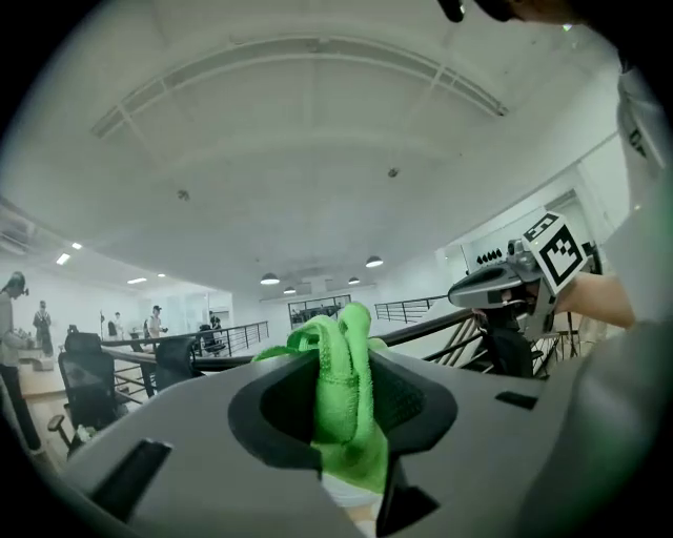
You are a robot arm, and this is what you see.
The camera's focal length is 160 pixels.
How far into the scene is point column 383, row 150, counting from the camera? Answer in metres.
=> 2.178 m
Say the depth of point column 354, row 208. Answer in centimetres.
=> 339.0 cm
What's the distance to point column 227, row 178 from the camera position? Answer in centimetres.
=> 217.7 cm
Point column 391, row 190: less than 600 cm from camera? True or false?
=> True
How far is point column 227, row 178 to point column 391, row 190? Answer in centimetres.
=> 309.9 cm
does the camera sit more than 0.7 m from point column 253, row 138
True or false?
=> True
